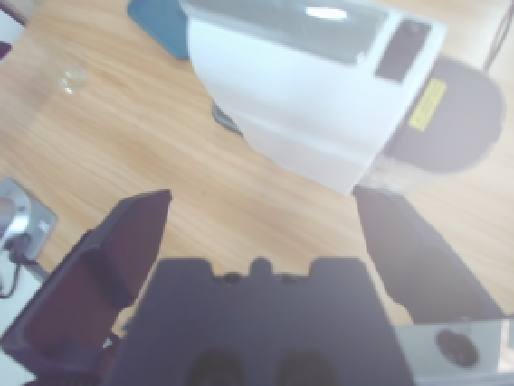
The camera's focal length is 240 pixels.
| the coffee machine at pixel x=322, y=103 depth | 7.2 inches |
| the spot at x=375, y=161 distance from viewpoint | 8.5 inches |
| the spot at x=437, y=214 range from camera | 13.0 inches |
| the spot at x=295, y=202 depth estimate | 14.6 inches |
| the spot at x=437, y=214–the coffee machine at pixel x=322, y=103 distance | 10.3 inches |
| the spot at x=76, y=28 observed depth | 21.3 inches |
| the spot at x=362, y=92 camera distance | 6.4 inches |
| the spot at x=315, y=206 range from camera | 14.3 inches |
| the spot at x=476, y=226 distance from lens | 12.5 inches |
